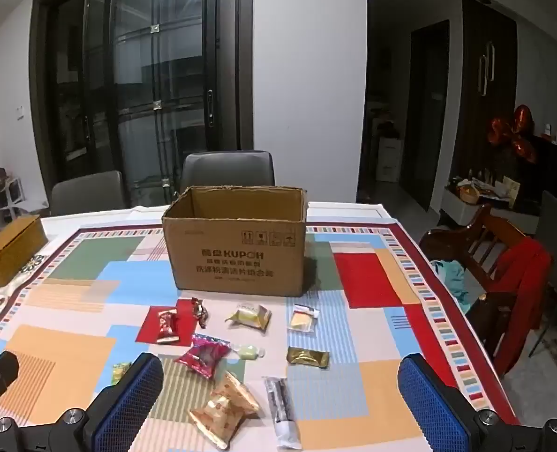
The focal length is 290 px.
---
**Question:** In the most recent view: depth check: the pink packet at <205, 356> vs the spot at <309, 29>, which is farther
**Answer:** The spot at <309, 29> is the farther one.

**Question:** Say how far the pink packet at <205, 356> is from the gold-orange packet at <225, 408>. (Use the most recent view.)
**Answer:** About 97 mm, straight-line.

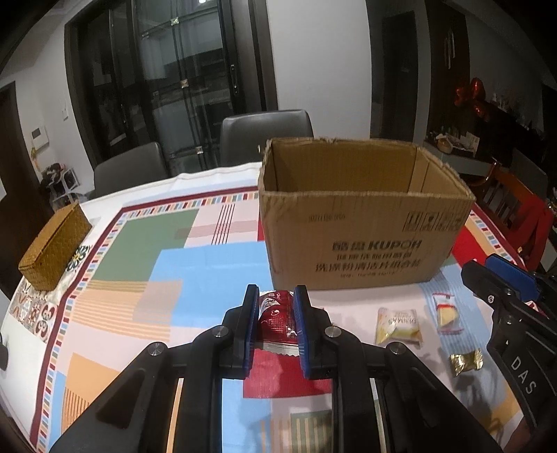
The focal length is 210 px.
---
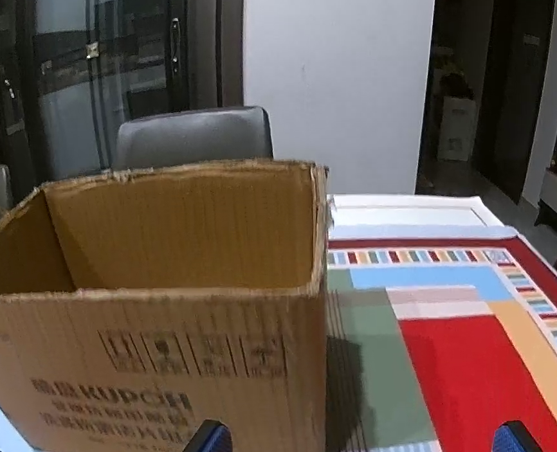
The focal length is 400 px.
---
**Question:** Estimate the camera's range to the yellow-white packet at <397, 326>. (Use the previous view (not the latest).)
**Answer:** I'd estimate 190 mm.

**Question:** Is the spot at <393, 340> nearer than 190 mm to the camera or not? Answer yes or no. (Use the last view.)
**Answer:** no

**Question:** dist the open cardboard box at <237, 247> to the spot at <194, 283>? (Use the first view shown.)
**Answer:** Close to 120 mm.

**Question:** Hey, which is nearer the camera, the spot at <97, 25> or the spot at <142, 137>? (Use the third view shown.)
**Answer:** The closer one is the spot at <142, 137>.

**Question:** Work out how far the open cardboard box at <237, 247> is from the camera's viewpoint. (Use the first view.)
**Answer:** Approximately 454 mm.

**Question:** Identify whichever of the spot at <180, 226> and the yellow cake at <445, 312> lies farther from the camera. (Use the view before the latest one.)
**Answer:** The spot at <180, 226> lies farther out.

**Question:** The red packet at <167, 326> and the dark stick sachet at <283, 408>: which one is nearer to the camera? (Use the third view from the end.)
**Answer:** It looks like the dark stick sachet is nearer.

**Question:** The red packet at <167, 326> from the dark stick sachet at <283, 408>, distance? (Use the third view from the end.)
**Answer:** Just about 220 mm.

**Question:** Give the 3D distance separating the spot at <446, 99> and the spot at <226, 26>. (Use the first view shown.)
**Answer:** Roughly 2120 mm.

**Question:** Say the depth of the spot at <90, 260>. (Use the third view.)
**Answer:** The spot at <90, 260> sits about 319 mm away.

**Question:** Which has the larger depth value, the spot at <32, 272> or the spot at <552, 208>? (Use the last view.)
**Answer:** It would be the spot at <552, 208>.

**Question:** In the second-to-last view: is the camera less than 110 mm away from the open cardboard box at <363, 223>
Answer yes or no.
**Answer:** no

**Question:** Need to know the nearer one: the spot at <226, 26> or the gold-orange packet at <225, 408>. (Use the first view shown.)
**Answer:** That's the gold-orange packet at <225, 408>.

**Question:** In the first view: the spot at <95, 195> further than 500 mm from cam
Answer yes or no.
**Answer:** yes

